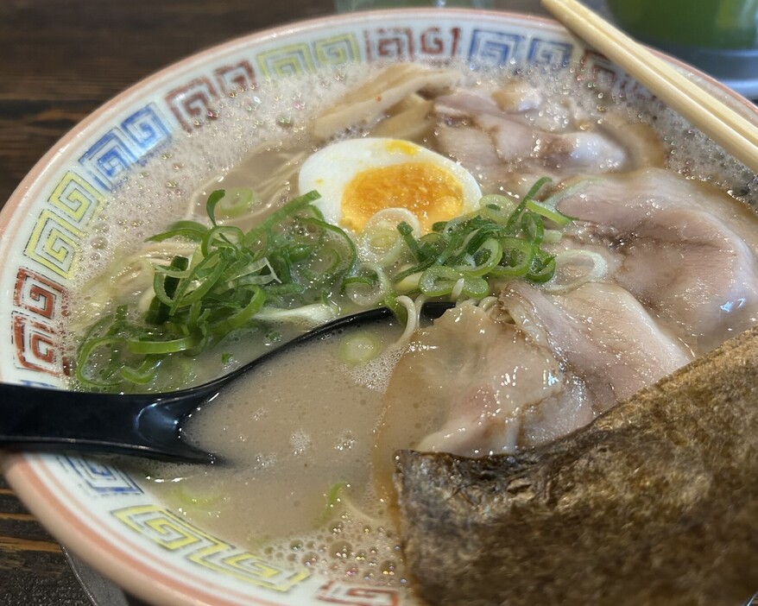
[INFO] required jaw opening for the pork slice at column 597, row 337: 1.8 in.
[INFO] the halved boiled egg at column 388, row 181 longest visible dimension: 2.2 in.
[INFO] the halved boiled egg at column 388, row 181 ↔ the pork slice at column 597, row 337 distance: 3.3 in.
